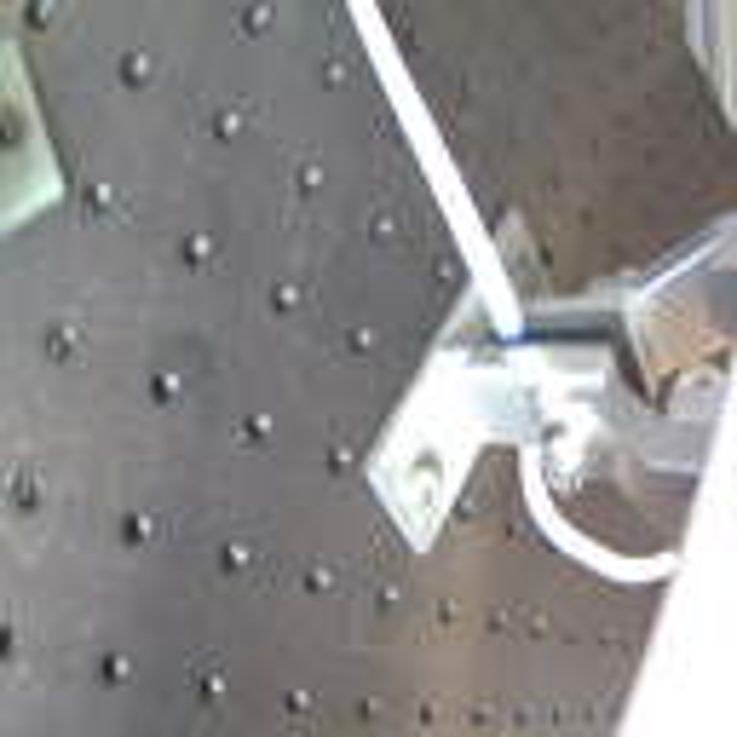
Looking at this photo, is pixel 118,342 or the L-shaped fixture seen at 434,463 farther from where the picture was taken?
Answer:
the L-shaped fixture seen at 434,463
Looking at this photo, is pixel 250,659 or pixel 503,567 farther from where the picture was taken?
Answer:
pixel 503,567
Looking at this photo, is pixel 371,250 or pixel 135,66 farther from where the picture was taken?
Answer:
pixel 371,250
